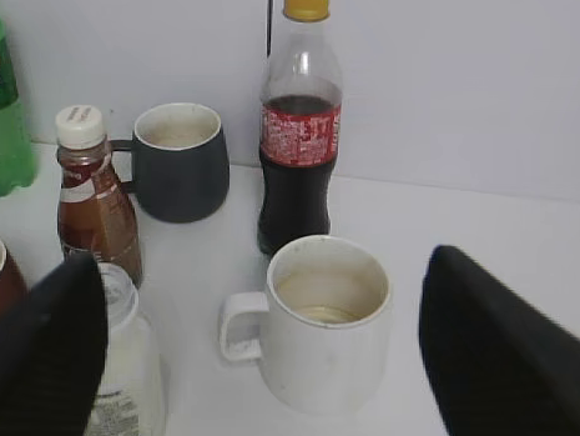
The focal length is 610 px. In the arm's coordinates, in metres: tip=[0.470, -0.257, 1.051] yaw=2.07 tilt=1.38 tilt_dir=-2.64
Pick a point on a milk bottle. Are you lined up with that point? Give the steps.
Milk bottle: pixel (127, 395)
Going straight down, the gripper lands: below the image
Gap right in the image ≈ -0.071 m
Gap up in the image ≈ 0.112 m
Image right, in the arm's axes = (cos(yaw), sin(yaw)) = (cos(2.07), sin(2.07)) = (-0.479, 0.878)
Image up, in the arm's axes = (-sin(yaw), cos(yaw)) = (-0.878, -0.479)
Move = gap right * image right + gap up * image up = -0.071 * (-0.479, 0.878) + 0.112 * (-0.878, -0.479) = (-0.064, -0.116) m
Goal = tip + move = (0.470, -0.257) + (-0.064, -0.116) = (0.406, -0.373) m
Length of the move = sqrt((-0.064)^2 + (-0.116)^2) = 0.132 m
Lined up (within 0.02 m)? 0.132 >= 0.02, so no
